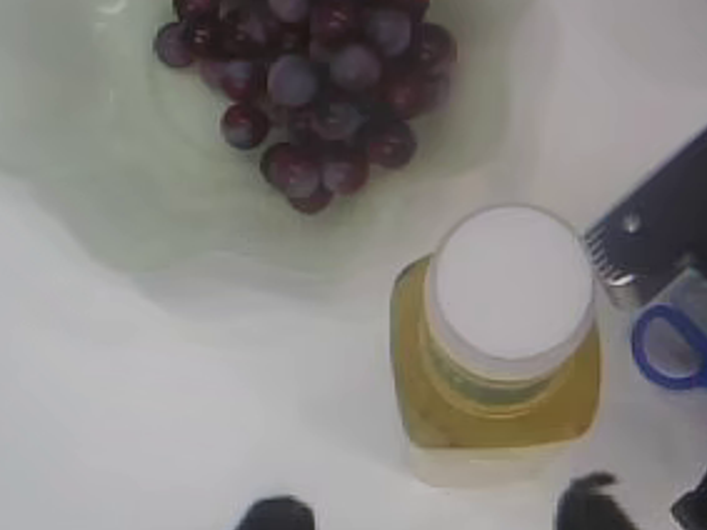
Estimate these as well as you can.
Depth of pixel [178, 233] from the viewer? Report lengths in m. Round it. 0.47 m.
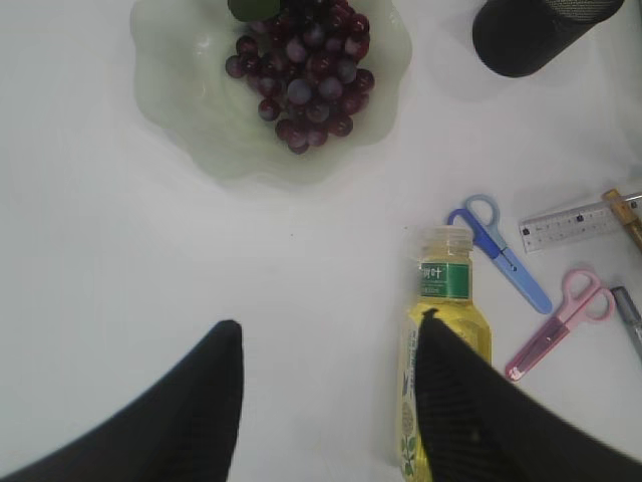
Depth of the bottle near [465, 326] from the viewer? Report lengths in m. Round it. 0.38 m.
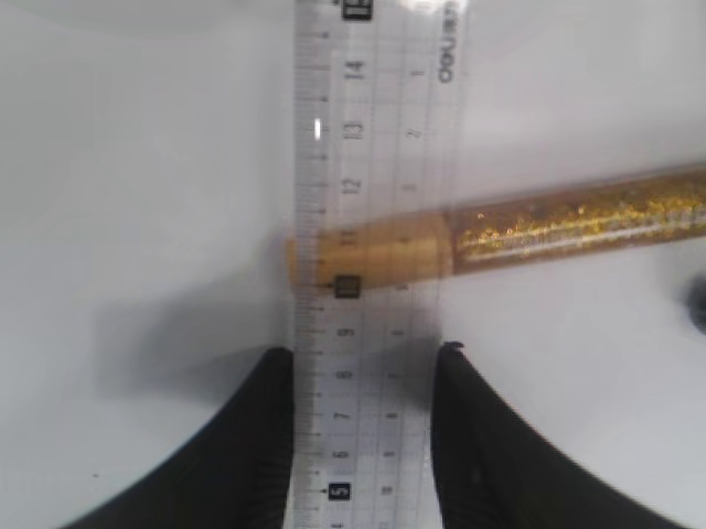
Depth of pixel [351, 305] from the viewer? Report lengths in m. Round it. 0.11 m.
